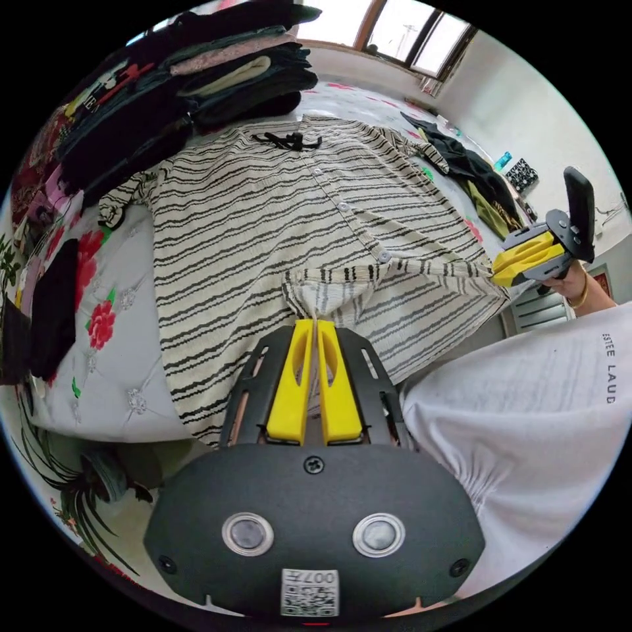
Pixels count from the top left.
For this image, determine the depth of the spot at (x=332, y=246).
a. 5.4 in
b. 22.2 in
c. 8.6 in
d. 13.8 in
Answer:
c.
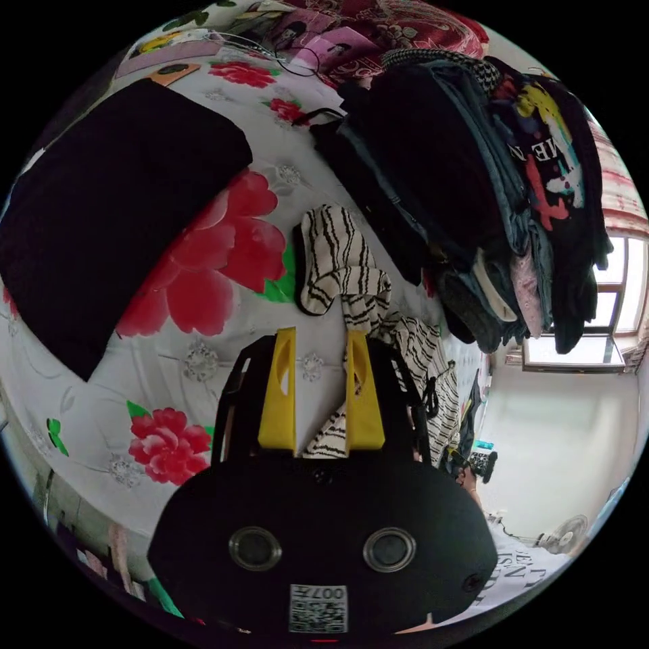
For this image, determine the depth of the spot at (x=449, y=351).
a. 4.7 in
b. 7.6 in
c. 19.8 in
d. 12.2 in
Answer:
c.
